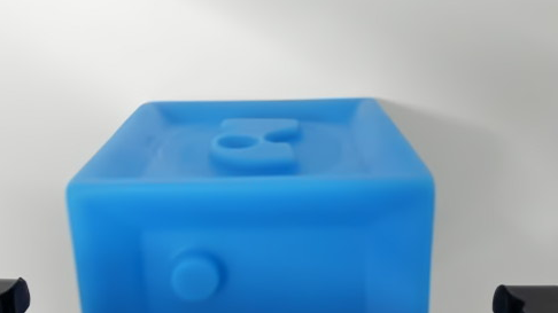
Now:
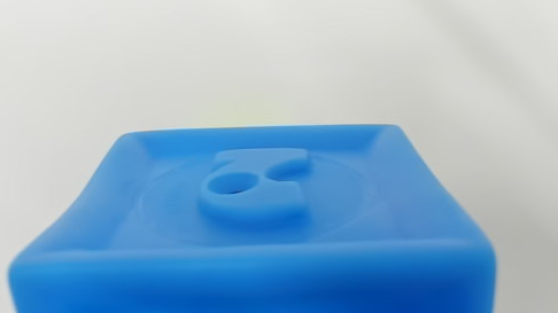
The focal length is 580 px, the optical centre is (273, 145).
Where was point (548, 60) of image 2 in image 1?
out of view
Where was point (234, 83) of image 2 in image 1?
out of view
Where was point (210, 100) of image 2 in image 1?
out of view
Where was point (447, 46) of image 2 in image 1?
out of view
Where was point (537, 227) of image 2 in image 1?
out of view
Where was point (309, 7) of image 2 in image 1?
out of view
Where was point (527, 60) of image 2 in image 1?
out of view
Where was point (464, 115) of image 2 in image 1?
out of view
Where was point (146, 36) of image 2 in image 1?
out of view
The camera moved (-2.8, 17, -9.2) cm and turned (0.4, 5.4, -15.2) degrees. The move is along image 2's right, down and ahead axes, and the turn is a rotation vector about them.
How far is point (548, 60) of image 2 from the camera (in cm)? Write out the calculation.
In image 1: out of view, so can't triangulate
Depth by eye ≈ 26.6 cm
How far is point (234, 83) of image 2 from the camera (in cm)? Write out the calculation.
In image 1: out of view, so can't triangulate
Depth by eye ≈ 26.7 cm
